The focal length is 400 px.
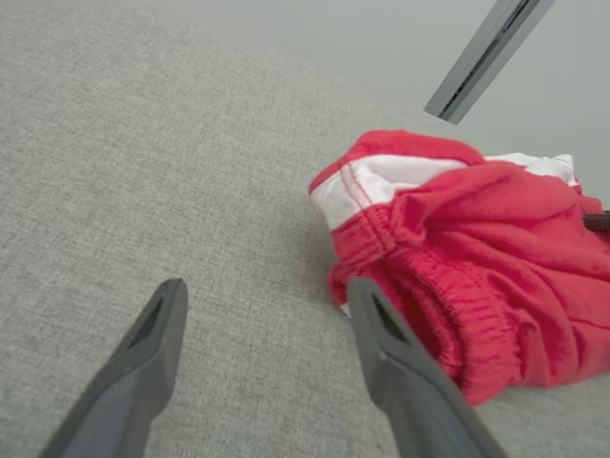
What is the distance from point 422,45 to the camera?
681 mm

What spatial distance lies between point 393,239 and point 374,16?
63.1 cm

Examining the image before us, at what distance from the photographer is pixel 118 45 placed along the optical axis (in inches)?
9.49

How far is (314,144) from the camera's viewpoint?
24.0 centimetres

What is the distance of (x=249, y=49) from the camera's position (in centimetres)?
31.1

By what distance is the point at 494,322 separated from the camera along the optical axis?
134 mm

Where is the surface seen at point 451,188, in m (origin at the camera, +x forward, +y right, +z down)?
(0.142, 0.049, -0.014)

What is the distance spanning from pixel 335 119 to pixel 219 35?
116 mm

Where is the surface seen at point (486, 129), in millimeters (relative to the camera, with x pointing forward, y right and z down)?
(759, 325, -178)

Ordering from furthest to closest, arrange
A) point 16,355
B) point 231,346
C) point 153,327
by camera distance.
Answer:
point 231,346 → point 16,355 → point 153,327

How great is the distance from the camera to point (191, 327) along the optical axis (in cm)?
13.2

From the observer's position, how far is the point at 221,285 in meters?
0.148

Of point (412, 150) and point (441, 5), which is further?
point (441, 5)

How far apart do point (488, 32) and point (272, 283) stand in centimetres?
67.2

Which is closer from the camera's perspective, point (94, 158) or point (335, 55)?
point (94, 158)

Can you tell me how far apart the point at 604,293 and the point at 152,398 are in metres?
0.176

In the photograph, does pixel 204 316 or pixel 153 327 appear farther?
pixel 204 316

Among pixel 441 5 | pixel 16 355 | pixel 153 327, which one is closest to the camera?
pixel 153 327

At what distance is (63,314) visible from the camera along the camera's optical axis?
0.119 meters

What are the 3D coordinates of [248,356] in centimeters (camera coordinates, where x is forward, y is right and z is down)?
(13.3, -1.9, 4.4)

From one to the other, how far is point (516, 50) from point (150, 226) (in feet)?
2.342

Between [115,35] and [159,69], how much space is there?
0.044m

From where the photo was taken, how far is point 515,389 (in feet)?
0.555
